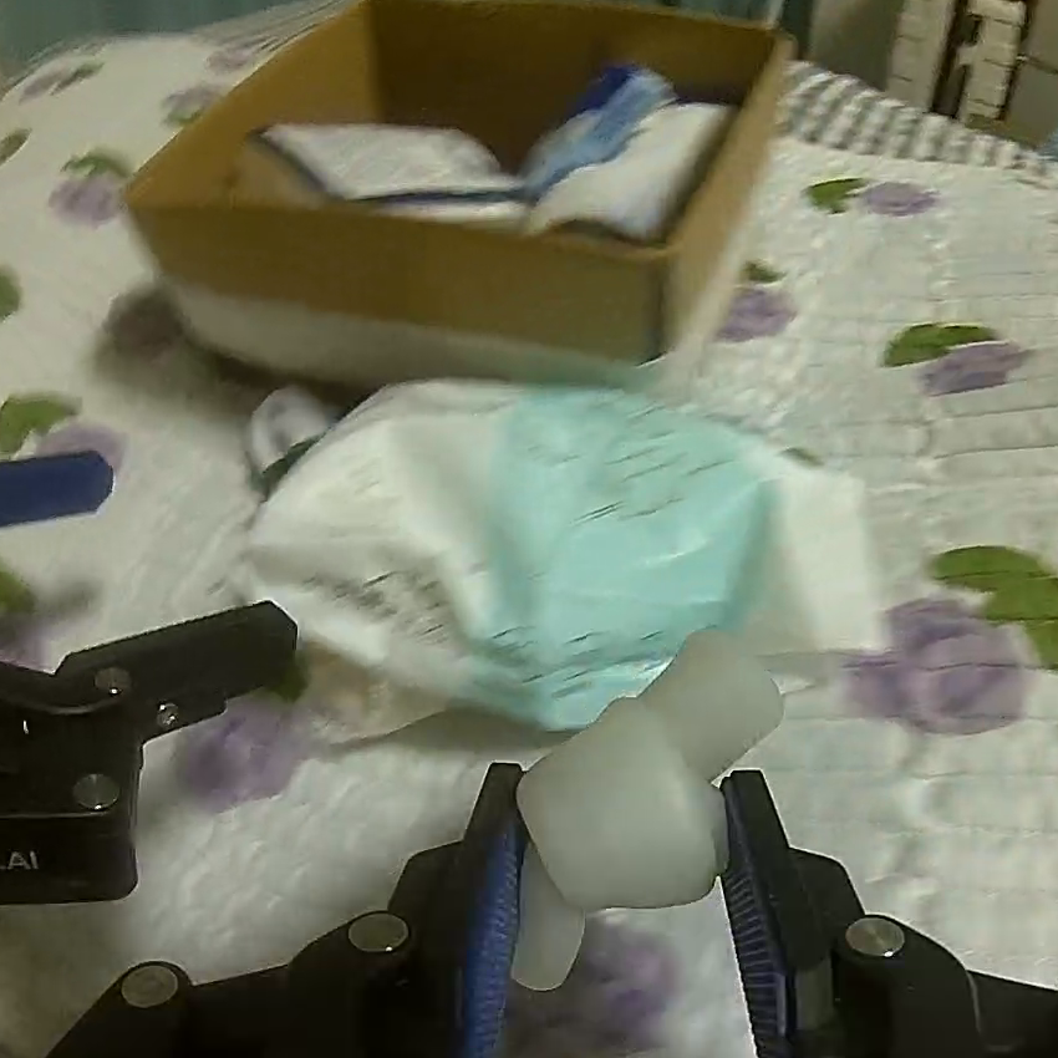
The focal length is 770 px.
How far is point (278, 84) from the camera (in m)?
0.268
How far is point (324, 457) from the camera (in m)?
0.183
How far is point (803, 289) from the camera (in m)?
0.332
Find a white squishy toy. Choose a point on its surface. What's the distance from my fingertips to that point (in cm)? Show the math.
Where the fingertips would meet: pixel (630, 800), depth ≈ 12.9 cm
White squishy toy: pixel (626, 813), depth ≈ 11.0 cm
Ahead = object depth - fingertip depth = 11.0 - 12.9 = -1.9 cm
Right of the fingertips ≈ -0.1 cm
Down from the fingertips ≈ -0.3 cm
Distance = √(ahead² + right² + down²) = √((-1.9)² + (-0.1)² + (-0.3)²) = 1.9 cm
